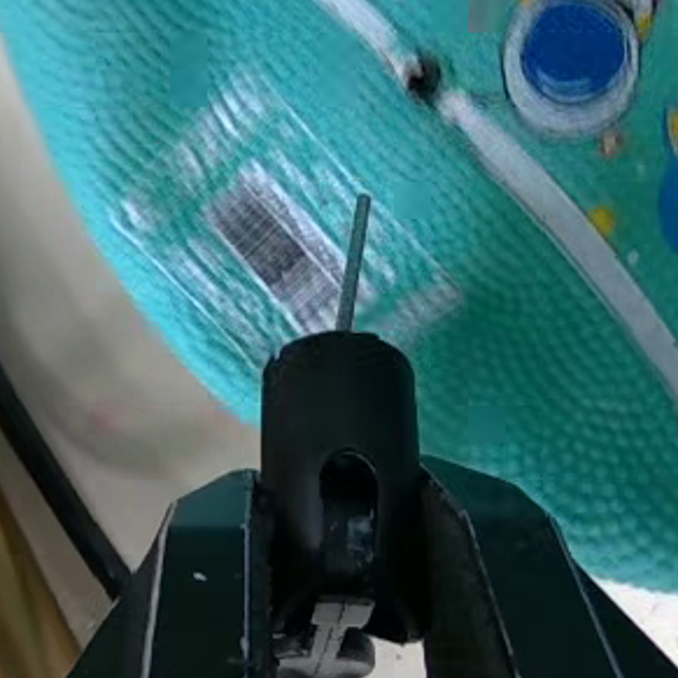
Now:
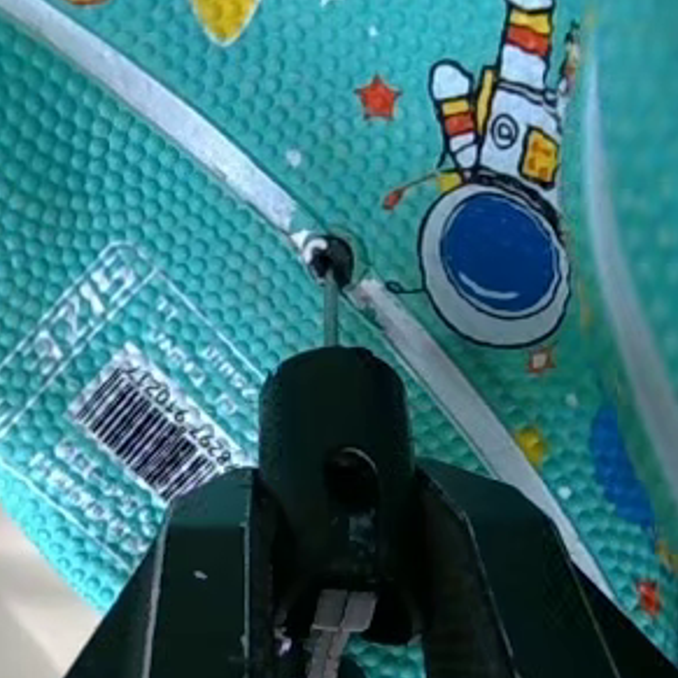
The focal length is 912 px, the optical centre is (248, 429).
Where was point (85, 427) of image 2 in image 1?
[215, 228]
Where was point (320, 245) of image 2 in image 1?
[414, 69]
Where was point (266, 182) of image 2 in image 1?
[370, 13]
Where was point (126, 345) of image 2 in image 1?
[251, 161]
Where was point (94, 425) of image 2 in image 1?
[223, 227]
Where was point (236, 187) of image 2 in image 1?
[345, 19]
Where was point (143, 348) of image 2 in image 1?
[265, 164]
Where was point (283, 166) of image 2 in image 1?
out of view
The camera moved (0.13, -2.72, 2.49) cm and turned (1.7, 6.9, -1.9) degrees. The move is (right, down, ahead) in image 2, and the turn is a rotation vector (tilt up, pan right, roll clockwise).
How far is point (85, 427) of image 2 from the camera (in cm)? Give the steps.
In image 1: (215, 228)
Lens distortion: small
With the camera's turn undone = (215, 228) rotated by (-1.7, -6.9, 1.9) degrees = (111, 251)
Shift in y = 251 - 427 = -176 px
Pixels from centre = 251 - 429 = -178 px
Depth = (focal length * move down - pixels from centre * move ahead) / shift = (912 * (-2.72) - (-178) * 2.49) / (-176) = (-2480.64 - (-443.22)) / (-176) = -2037.42 / (-176) = 11.6 cm
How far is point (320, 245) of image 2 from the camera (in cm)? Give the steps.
In image 1: (414, 69)
Lens distortion: small
With the camera's turn undone = (414, 69) rotated by (-1.7, -6.9, 1.9) degrees = (312, 109)
Shift in y = 109 - 245 = -136 px
Pixels from centre = 109 - 429 = -320 px
Depth = (focal length * move down - pixels from centre * move ahead) / shift = (912 * (-2.72) - (-320) * 2.49) / (-136) = (-2480.64 - (-796.8)) / (-136) = -1683.84 / (-136) = 12.4 cm
